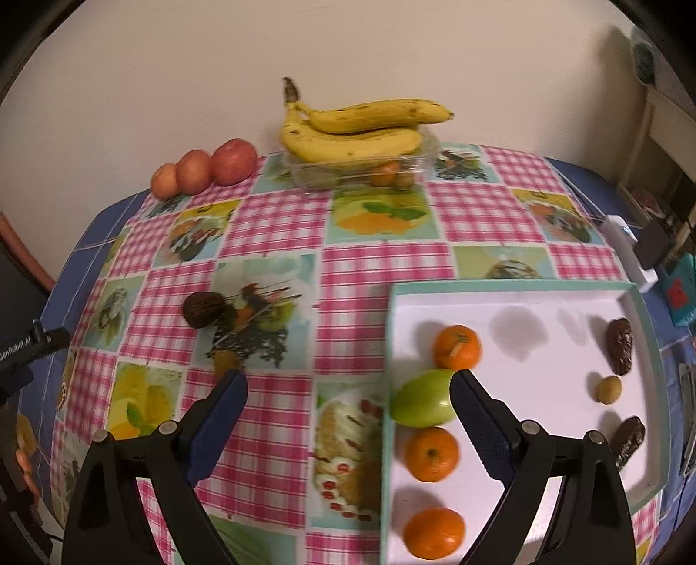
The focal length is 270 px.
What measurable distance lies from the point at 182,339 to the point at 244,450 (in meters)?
0.132

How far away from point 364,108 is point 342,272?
21.0 cm

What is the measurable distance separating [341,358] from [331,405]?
3.9cm

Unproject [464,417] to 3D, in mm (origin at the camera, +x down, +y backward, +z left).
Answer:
(47, -90, -46)

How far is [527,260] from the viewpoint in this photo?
8.91 inches

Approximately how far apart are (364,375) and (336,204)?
204mm

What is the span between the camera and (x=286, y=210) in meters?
0.309

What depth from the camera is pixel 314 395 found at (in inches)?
7.65

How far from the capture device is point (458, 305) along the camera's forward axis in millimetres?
214

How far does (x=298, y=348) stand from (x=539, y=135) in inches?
20.96

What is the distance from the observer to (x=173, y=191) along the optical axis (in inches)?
15.19

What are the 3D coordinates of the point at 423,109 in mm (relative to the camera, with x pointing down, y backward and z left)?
(-230, -256, -94)

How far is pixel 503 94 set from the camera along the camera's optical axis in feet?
0.932

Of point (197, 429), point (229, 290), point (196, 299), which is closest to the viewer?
point (197, 429)

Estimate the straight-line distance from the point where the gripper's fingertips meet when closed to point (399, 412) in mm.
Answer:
51

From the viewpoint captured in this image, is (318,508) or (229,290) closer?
(318,508)

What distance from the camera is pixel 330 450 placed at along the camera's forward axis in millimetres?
171

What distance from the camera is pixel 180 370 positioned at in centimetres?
21.6

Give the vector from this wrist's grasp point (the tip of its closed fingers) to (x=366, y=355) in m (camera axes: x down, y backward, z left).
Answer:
(0.009, -0.078, -0.014)

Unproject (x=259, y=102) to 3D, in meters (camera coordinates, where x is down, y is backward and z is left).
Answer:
(-0.330, -0.342, 0.146)

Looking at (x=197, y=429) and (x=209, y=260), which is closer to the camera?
(x=197, y=429)

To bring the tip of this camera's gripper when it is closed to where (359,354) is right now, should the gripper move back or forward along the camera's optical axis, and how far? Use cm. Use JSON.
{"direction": "forward", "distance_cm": 8.0}

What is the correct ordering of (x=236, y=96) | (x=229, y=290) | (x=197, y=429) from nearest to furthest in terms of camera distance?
(x=197, y=429) < (x=229, y=290) < (x=236, y=96)

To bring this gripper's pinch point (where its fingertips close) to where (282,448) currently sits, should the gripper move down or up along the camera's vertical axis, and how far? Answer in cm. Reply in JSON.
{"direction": "down", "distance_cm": 7.7}

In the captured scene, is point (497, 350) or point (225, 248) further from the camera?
point (225, 248)

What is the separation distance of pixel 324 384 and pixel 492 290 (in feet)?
0.515

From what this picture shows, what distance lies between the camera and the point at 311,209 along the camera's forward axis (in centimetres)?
30.4
